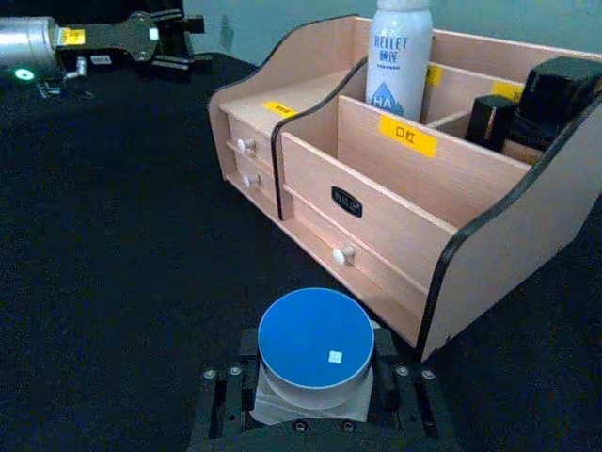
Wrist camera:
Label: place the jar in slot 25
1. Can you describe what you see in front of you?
My gripper is holding a white container with a blue top in front of a wooden desktop organizer that holds a white spray can and some black items, with another robot arm at the upper left.
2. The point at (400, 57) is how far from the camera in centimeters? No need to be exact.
About 26 cm.
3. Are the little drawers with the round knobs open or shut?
They are shut.
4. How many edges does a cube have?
12 edges
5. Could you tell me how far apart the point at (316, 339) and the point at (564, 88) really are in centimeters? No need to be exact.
About 17 cm apart.
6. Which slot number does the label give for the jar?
The label says slot 25.
